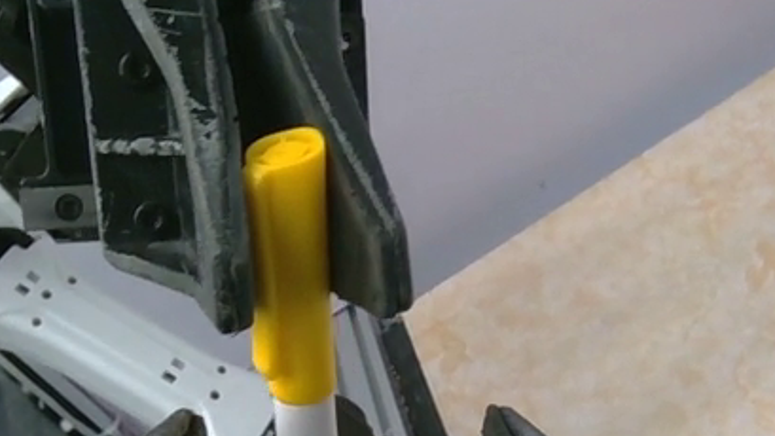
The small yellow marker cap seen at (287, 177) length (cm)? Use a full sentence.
The maximum extent of the small yellow marker cap seen at (287, 177) is roughly 4.1cm.
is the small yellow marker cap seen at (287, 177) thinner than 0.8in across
yes
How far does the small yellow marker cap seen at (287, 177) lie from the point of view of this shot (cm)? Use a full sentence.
In this image, the depth of the small yellow marker cap seen at (287, 177) is roughly 11.4cm.
